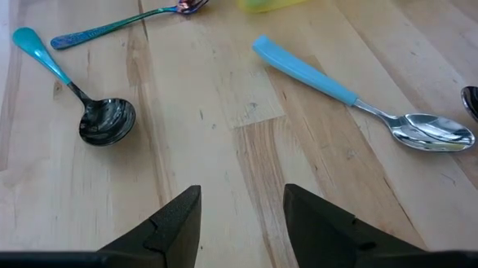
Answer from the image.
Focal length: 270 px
### If the photo were rotated 180 degrees, which side of the iridescent spoon at (71,37) would the blue handle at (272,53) be on, right or left?
Left.

### If the picture were gradually cropped from its left side, which of the blue handle or the iridescent spoon at (71,37) would survive longer?
The blue handle.

### Under the rule 'ignore the light-blue-handled spoon at (427,133) unless it is the farther of it and the iridescent spoon at (71,37) from the lens', is the light-blue-handled spoon at (427,133) ignored?
Yes.

### Pulling a blind down over this picture from the top, which disappears first: the light-blue-handled spoon at (427,133) or the blue handle?
The blue handle.

